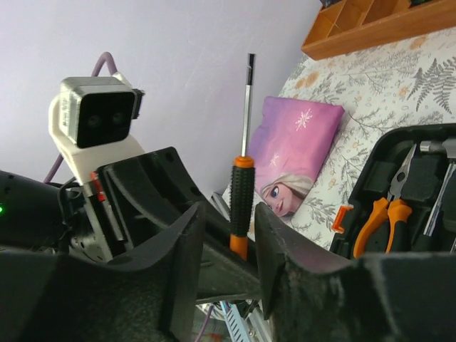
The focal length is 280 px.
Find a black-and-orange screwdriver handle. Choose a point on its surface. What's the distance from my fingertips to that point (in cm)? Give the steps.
Where the fingertips would meet: pixel (229, 209), depth ≈ 14.9 cm
Black-and-orange screwdriver handle: pixel (243, 174), depth ≈ 14.4 cm
Forward = object depth - fingertip depth = 14.4 - 14.9 = -0.5 cm
Right of the fingertips ≈ 0.7 cm
Down from the fingertips ≈ -1.9 cm
Straight-line distance = √(forward² + right² + down²) = √((-0.5)² + 0.7² + (-1.9)²) = 2.1 cm
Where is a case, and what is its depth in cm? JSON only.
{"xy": [420, 192], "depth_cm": 28.7}
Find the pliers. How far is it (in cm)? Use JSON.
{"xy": [392, 208], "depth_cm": 30.5}
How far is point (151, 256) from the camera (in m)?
0.077
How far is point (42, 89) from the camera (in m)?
0.615
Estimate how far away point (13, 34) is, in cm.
57.1
